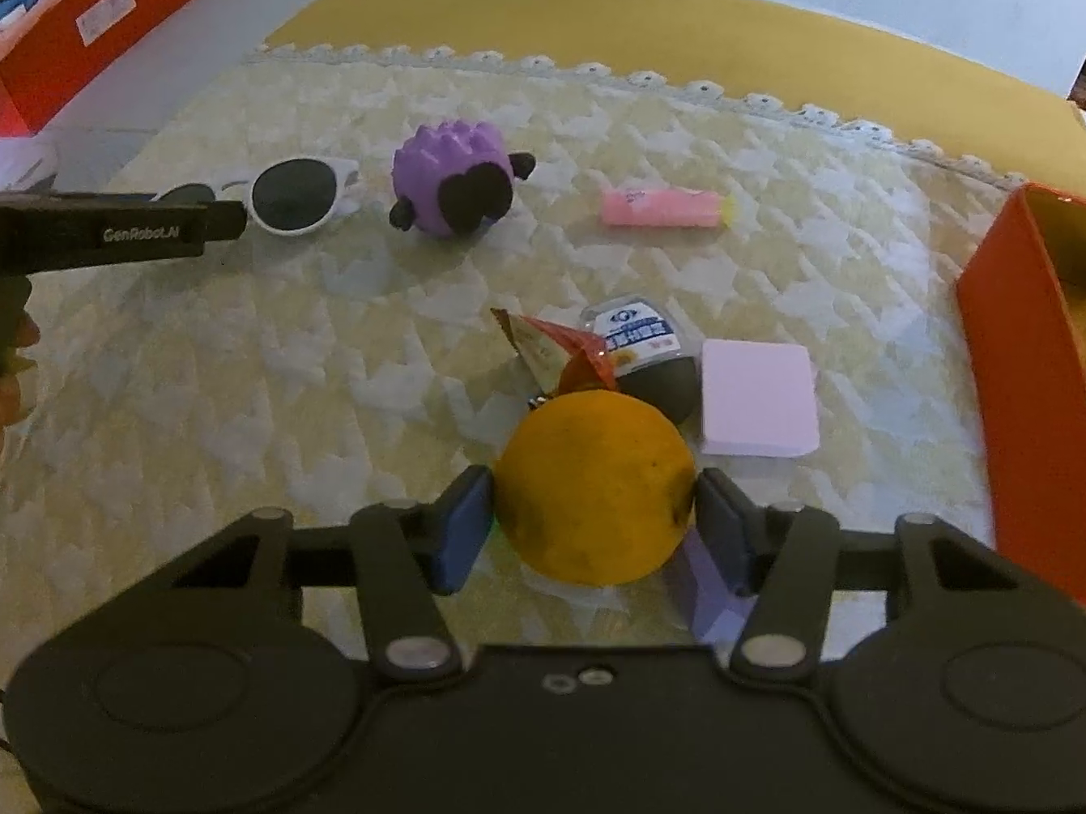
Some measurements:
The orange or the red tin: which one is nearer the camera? the orange
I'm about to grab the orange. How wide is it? 4.4 cm
